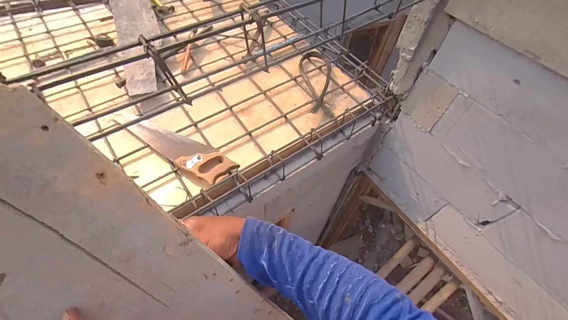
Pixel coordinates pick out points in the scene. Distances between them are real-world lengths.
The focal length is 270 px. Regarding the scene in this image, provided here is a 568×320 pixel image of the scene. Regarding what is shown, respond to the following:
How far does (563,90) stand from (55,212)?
959 millimetres

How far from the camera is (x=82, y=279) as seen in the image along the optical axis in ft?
0.843

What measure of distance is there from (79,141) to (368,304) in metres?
0.340

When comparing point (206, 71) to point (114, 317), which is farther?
point (206, 71)

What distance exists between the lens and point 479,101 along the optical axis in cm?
79.7

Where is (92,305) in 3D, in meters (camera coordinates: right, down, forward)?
(-0.195, 0.148, 0.273)

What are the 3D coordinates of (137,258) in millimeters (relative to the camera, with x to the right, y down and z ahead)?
(-151, 101, 275)

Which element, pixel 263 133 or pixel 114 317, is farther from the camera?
pixel 263 133

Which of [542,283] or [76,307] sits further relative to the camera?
[542,283]

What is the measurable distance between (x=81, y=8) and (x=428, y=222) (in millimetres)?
1912

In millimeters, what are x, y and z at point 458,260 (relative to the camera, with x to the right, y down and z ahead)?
(740, 427, 1132)

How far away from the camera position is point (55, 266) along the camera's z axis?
24.3 cm

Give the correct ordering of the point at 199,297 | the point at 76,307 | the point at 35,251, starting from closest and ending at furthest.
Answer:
the point at 35,251 < the point at 76,307 < the point at 199,297

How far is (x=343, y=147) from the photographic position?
3.571 ft

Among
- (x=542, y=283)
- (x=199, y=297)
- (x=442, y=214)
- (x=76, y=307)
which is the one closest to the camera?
(x=76, y=307)

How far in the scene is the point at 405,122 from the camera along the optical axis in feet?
3.445

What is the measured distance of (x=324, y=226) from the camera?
190.2cm

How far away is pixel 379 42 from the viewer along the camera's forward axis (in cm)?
220.7

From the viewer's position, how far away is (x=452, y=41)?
0.769 metres

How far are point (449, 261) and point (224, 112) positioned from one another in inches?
45.19

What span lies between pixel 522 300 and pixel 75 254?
1.357 m

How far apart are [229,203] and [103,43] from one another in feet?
3.047

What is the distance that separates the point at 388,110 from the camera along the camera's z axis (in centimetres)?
114.7
